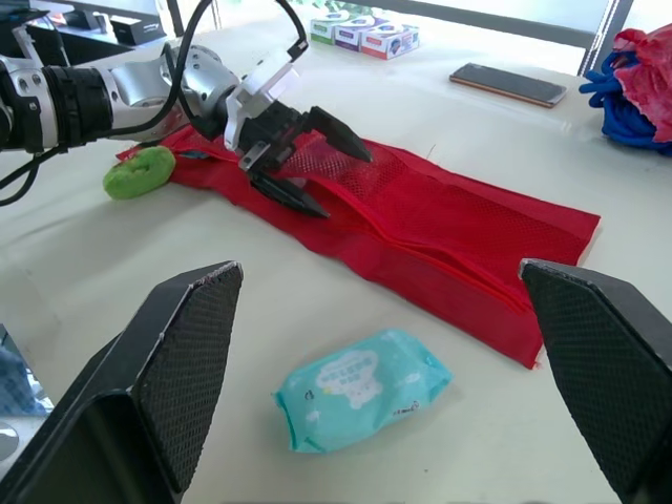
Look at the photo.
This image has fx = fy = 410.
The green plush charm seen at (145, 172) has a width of 0.036 meters.
